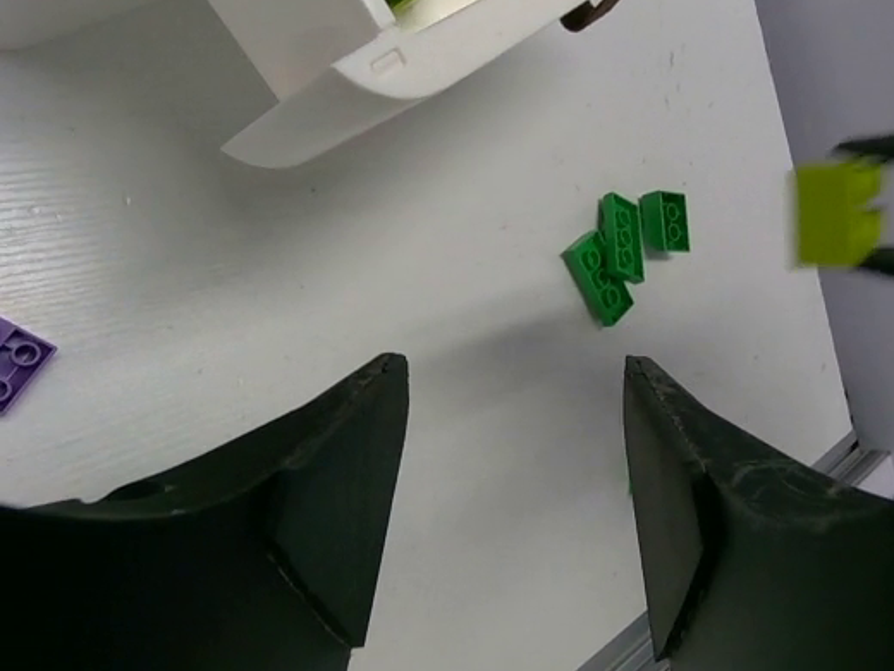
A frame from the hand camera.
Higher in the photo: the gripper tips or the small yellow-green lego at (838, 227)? the small yellow-green lego at (838, 227)
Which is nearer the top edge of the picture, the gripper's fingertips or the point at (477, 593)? the gripper's fingertips
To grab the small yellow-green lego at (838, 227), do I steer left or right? right
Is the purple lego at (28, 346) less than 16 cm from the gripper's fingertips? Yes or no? no
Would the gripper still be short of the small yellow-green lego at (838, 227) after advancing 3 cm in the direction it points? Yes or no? yes
